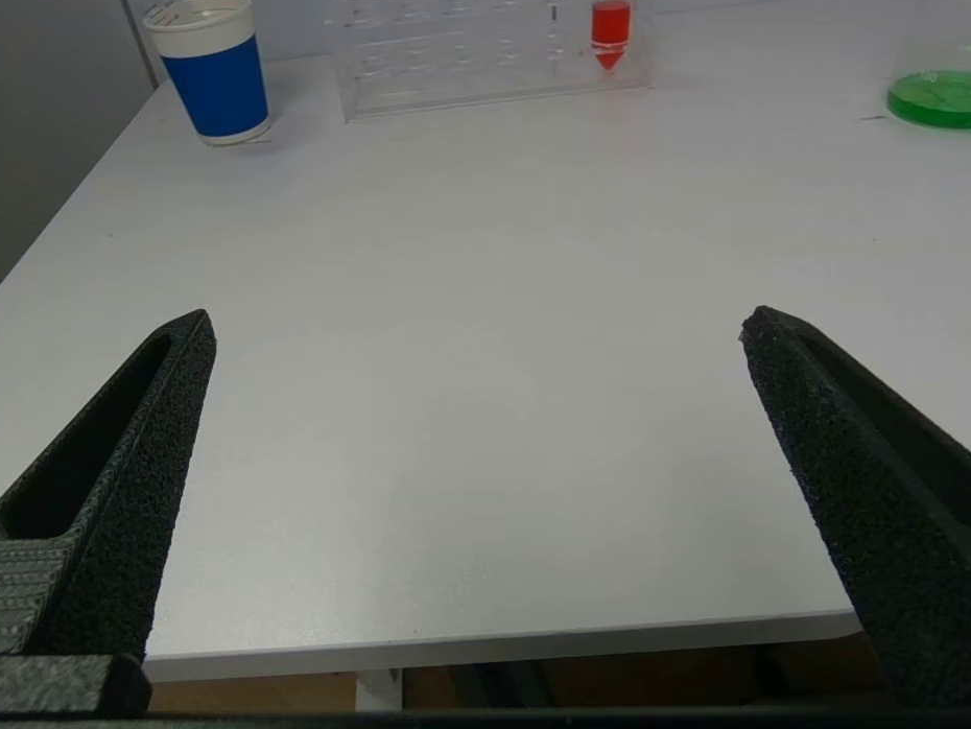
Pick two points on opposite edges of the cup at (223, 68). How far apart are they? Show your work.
True size: about 6.6 cm
Opposite edges: (171, 77), (260, 63)
Size in pixels = sqrt((260 - 171)^2 + (77 - 63)^2) = 90 px
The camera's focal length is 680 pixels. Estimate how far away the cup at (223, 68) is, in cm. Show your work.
Depth = focal length * true size / size in pixels = 680 * 6.6 / 90 = 49.9 cm
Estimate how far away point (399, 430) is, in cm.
28.4
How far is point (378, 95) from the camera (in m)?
0.550
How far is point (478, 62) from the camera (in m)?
0.563
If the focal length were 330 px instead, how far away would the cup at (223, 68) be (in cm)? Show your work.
Depth = focal length * true size / size in pixels = 330 * 6.6 / 90 = 24.2 cm
